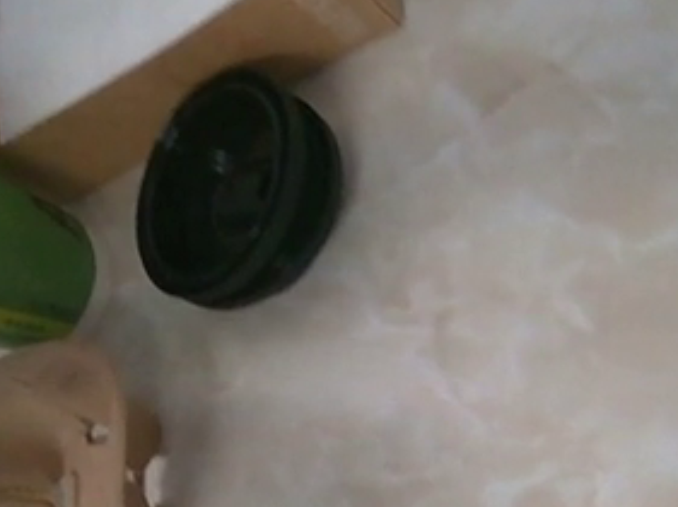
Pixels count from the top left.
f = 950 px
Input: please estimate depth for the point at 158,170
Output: The point at 158,170 sits about 39.1 centimeters away.
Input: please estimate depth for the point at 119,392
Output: The point at 119,392 sits about 35.4 centimeters away.
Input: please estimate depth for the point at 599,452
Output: The point at 599,452 sits about 29.1 centimeters away.
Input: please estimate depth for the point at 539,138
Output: The point at 539,138 sits about 33.5 centimeters away.
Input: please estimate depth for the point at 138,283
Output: The point at 138,283 sits about 42.5 centimeters away.
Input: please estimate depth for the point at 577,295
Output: The point at 577,295 sits about 31.1 centimeters away.
